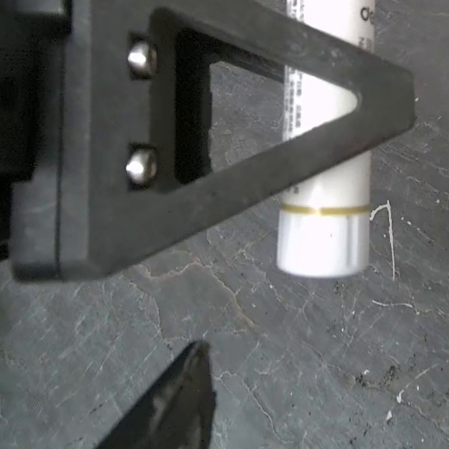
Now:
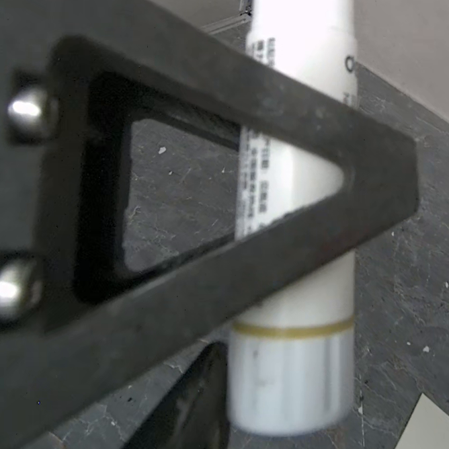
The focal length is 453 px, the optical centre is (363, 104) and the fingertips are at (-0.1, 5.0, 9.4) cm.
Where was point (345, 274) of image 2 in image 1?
[362, 171]
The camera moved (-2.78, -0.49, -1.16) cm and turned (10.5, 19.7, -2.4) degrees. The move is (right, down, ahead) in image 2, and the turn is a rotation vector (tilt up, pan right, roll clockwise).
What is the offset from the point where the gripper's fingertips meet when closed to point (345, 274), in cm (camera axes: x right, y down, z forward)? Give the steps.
In image 1: (362, 171)
Lens distortion: small
Corrected for the turn = (362, 171) rotated by (-10.5, -19.7, 2.4) degrees = (190, 264)
Disparity in x = 190 - 345 = -155 px
Pixels from centre = 190 - 363 = -173 px
Depth = (focal length · move right - pixels from centre · move ahead) / disparity = (453 · (-2.78) - (-173) · (-1.16)) / (-155) = (-1259.34 - 200.68) / (-155) = -1460.02 / (-155) = 9.4 cm
Right of the camera ≈ -0.4 cm
Down from the camera ≈ 3.3 cm
From the fingertips = (right, down, depth) - fingertips = (-0.4, 3.3, 9.4) - (-0.1, 5.0, 9.4) = (-0.3, -1.7, 0.0) cm
If I closed now, would that point be between the fingertips? maybe
